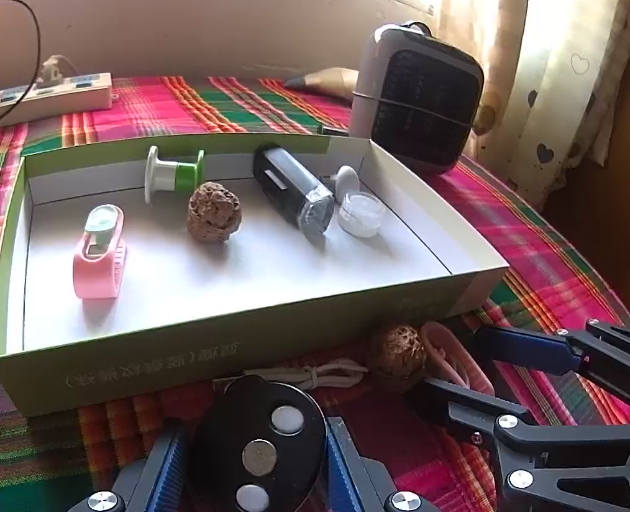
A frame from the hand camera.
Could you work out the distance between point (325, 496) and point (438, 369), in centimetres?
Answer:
7.0 cm
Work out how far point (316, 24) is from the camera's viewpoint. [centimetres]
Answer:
56.8 cm
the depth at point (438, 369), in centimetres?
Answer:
15.0 cm
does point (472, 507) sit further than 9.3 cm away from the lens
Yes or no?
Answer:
yes
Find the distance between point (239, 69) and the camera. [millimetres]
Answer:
567 mm
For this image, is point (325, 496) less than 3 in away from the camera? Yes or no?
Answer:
no
